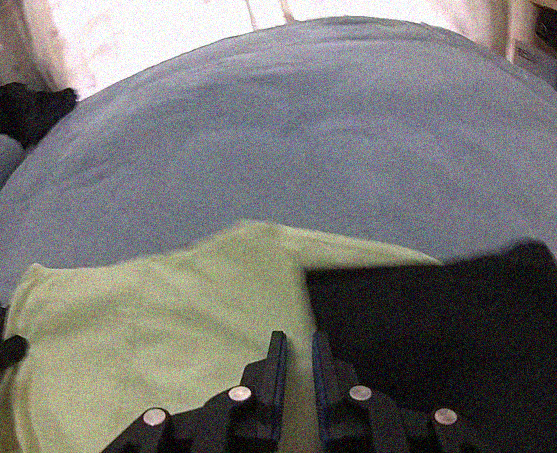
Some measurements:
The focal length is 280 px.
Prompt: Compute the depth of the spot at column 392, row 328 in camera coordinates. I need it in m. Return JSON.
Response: {"result_m": 0.101}

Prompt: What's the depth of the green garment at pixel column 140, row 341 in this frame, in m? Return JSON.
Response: {"result_m": 0.122}

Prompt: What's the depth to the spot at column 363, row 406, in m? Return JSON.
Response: {"result_m": 0.060}

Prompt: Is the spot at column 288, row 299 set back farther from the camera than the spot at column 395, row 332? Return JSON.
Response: {"result": true}

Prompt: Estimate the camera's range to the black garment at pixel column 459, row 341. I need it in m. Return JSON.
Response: {"result_m": 0.088}

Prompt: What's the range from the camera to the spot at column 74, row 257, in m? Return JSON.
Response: {"result_m": 0.208}

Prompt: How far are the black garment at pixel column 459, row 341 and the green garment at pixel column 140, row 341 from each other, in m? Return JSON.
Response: {"result_m": 0.151}

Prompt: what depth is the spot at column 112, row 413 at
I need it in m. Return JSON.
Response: {"result_m": 0.097}

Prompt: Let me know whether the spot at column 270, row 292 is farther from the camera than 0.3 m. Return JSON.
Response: {"result": false}

